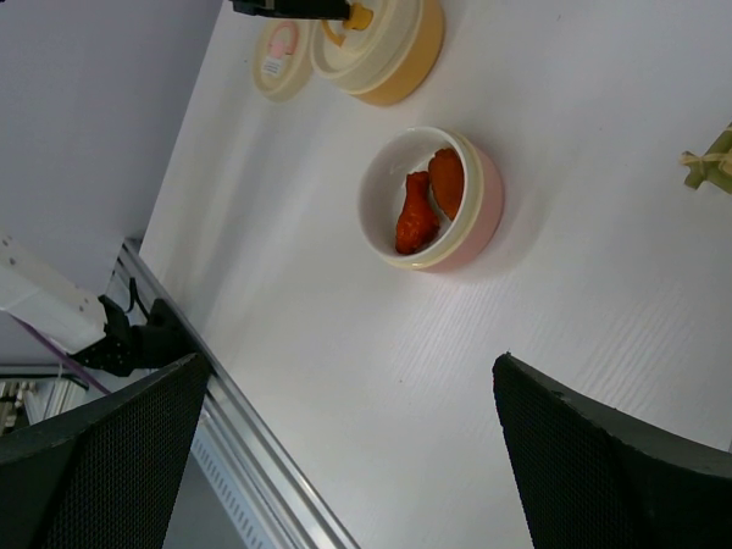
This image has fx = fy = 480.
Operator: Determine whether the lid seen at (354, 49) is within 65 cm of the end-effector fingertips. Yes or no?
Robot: yes
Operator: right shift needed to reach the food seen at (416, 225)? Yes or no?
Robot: yes
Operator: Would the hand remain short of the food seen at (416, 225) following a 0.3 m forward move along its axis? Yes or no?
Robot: no
